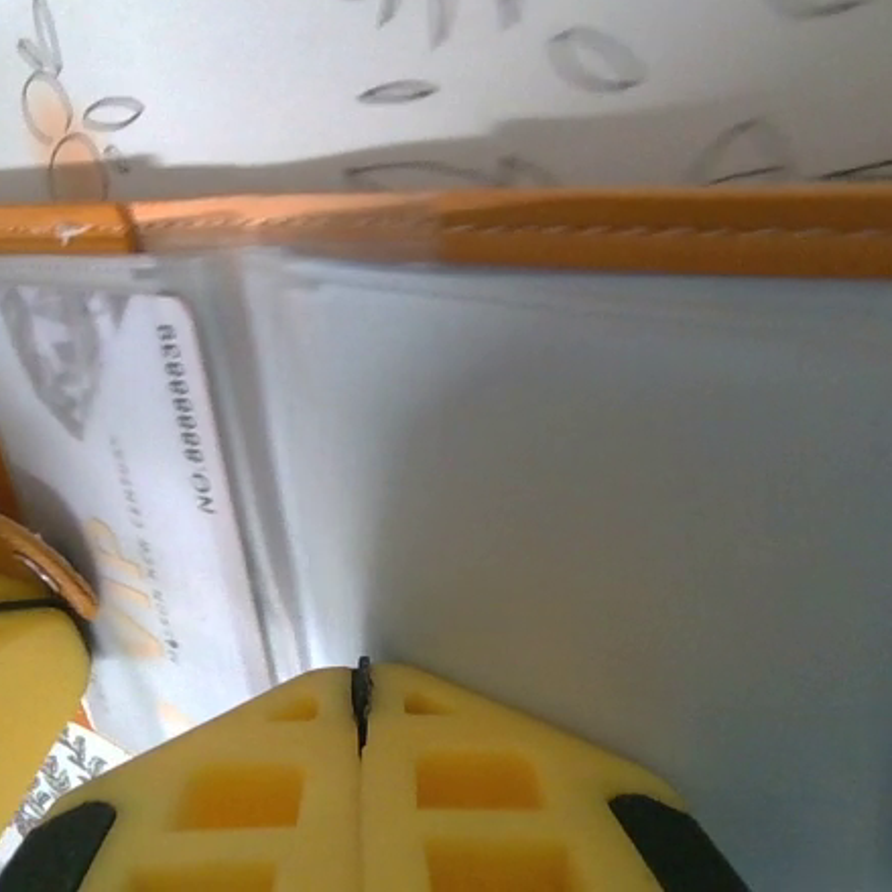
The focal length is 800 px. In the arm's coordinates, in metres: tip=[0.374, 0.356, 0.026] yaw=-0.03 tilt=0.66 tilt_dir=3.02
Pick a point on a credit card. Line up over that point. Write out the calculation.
Credit card: pixel (129, 478)
Where the gripper would land: (378, 687)
Gap right in the image ≈ -0.041 m
Gap up in the image ≈ 0.017 m
Image right, in the arm's axes = (cos(yaw), sin(yaw)) = (cos(-0.03), sin(-0.03)) = (1.000, -0.030)
Image up, in the arm's axes = (-sin(yaw), cos(yaw)) = (0.030, 1.000)
Move = gap right * image right + gap up * image up = -0.041 * (1.000, -0.030) + 0.017 * (0.030, 1.000) = (-0.040, 0.018) m
New position = tip + move = (0.374, 0.356) + (-0.040, 0.018) = (0.334, 0.374) m
Length of the move = sqrt((-0.040)^2 + 0.018^2) = 0.044 m
Lined up before moving (within 0.02 m)? 0.044 >= 0.02, so no
